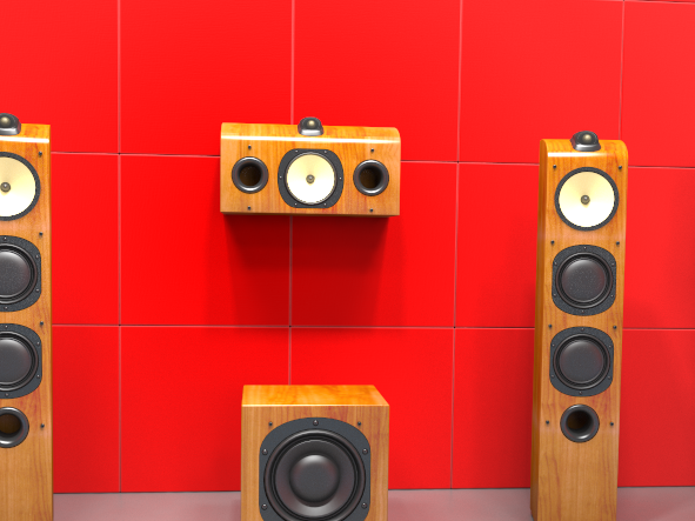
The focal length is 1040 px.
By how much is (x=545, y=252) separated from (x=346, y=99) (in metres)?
0.82

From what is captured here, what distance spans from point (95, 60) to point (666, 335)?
1904 mm

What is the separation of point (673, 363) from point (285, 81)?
4.84 ft

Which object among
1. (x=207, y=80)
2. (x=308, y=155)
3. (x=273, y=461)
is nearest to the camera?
(x=273, y=461)

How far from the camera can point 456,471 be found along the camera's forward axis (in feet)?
10.4

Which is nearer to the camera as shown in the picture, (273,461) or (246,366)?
(273,461)

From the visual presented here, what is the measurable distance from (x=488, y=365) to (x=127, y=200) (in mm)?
1185

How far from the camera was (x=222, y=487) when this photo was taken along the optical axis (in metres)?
3.11

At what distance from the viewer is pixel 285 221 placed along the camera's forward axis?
3113 millimetres

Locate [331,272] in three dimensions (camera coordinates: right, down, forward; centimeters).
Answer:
(-5, 4, 313)

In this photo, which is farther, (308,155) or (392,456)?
(392,456)

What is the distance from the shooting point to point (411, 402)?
3155 mm

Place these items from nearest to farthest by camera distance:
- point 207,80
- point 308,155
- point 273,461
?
point 273,461, point 308,155, point 207,80

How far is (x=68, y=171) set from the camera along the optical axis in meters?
3.06

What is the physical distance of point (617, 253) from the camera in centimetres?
265

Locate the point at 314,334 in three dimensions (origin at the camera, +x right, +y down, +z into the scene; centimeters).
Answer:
(-10, 22, 313)

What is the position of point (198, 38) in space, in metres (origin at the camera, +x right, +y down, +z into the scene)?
(-0.43, -0.64, 3.08)

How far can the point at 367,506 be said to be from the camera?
253cm

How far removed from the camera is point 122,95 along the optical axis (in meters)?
3.07

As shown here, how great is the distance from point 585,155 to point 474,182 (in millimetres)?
554

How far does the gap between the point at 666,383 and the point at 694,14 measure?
1.14 metres

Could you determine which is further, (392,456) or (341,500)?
(392,456)

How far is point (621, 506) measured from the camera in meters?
2.98
